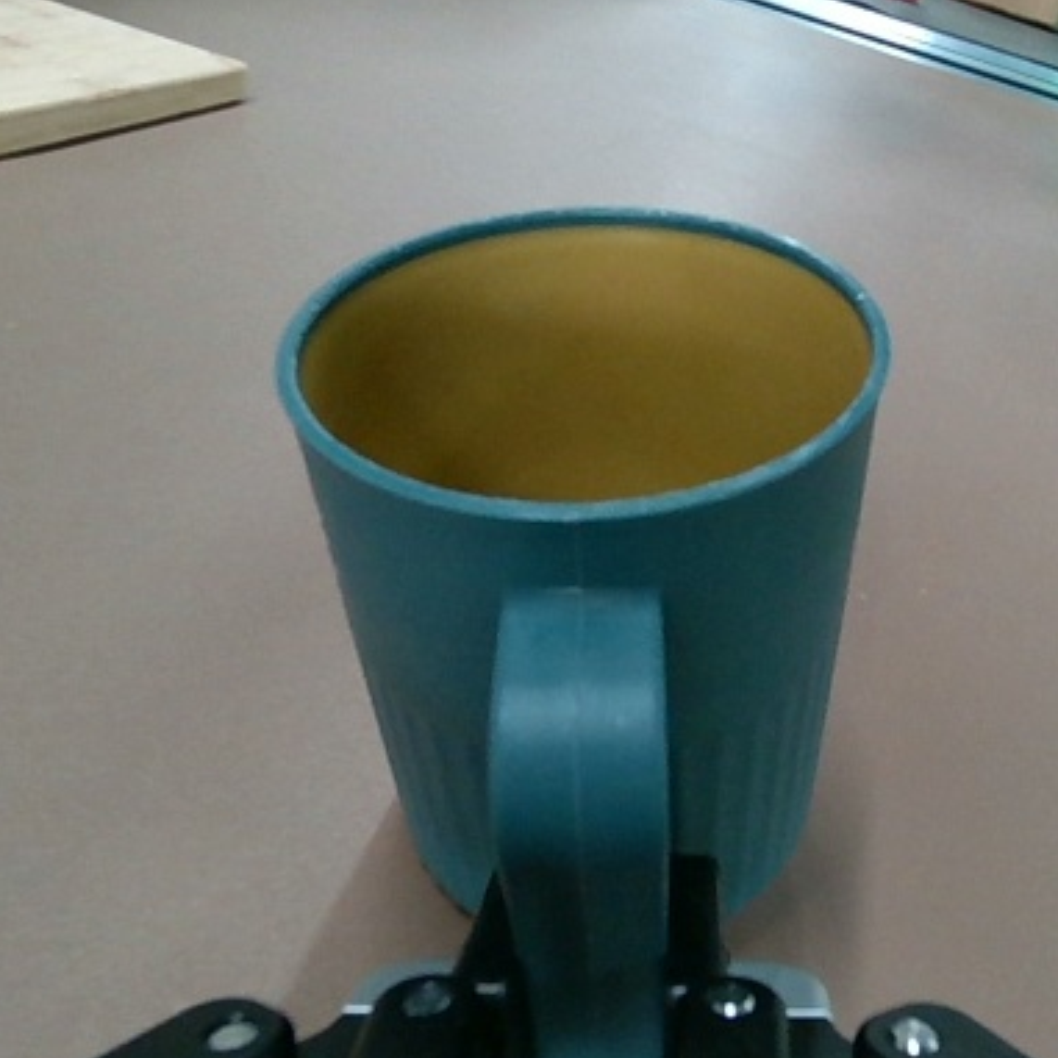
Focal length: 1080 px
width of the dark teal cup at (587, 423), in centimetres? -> 7.1 cm
